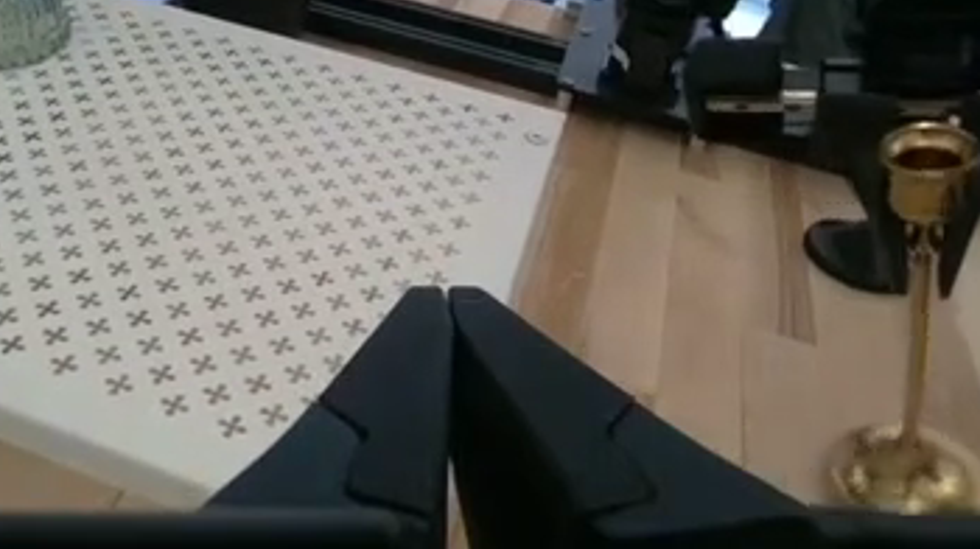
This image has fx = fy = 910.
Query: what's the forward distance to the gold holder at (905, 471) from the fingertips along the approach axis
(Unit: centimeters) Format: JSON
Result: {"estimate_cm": 27.7}
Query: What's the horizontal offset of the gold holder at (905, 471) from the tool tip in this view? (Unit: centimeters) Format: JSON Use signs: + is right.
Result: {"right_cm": 25.8}
